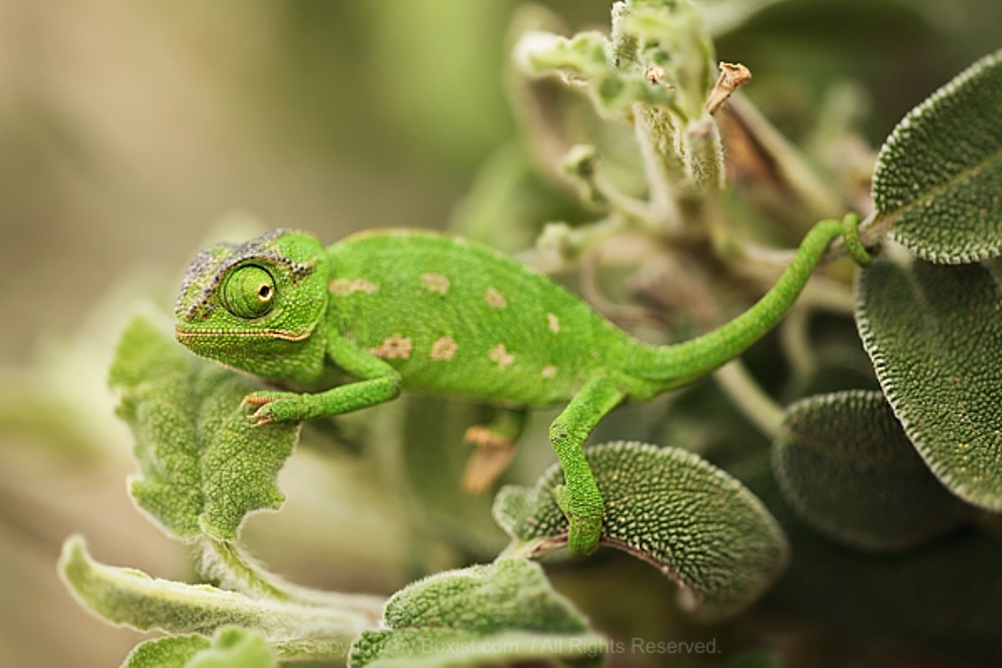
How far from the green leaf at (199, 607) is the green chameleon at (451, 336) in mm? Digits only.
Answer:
61
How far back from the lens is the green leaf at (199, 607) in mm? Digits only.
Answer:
206
